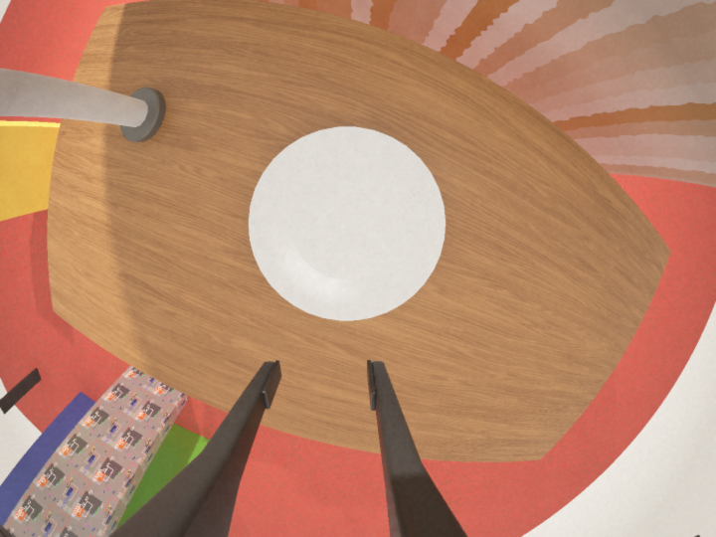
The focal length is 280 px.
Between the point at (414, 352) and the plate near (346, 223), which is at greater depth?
point at (414, 352)
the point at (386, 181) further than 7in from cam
Yes.
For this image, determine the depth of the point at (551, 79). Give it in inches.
17.9
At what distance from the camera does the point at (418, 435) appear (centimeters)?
51.1
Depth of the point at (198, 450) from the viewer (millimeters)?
1279
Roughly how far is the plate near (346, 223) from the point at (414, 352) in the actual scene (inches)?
9.3
